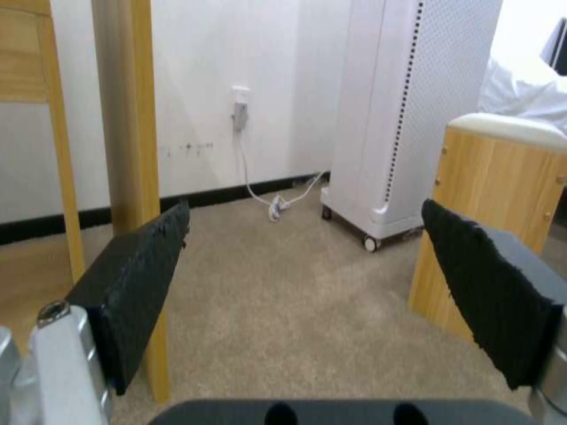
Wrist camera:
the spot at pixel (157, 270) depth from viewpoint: 0.09 meters.
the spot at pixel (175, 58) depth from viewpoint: 1.03 meters.
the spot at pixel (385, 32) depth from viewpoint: 0.93 meters.
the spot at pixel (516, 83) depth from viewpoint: 1.74 meters.
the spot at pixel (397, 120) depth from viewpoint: 0.93 meters.
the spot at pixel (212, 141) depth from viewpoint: 1.20 meters.
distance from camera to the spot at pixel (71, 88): 0.87 meters.
